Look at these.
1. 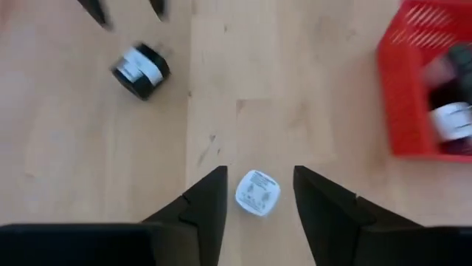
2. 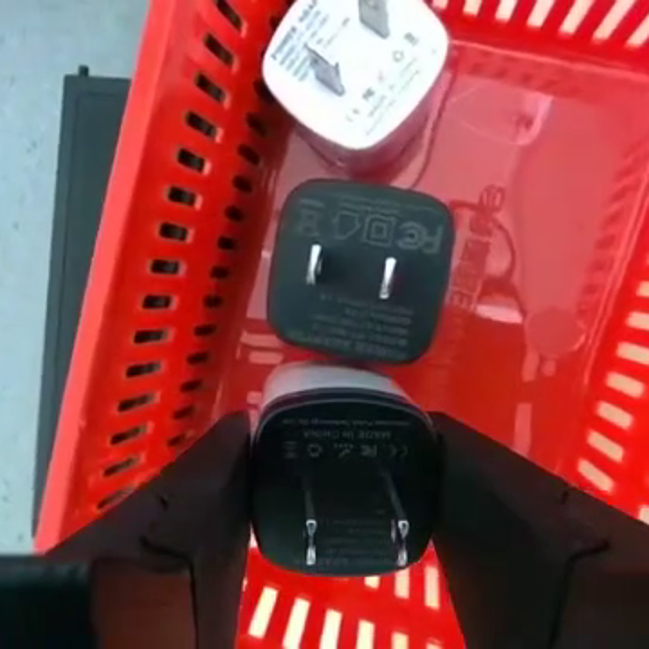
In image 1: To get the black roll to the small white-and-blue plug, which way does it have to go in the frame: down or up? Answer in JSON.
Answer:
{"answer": "down"}
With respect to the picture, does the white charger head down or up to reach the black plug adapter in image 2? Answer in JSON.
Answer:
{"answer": "down"}
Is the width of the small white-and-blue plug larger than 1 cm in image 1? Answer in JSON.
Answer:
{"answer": true}
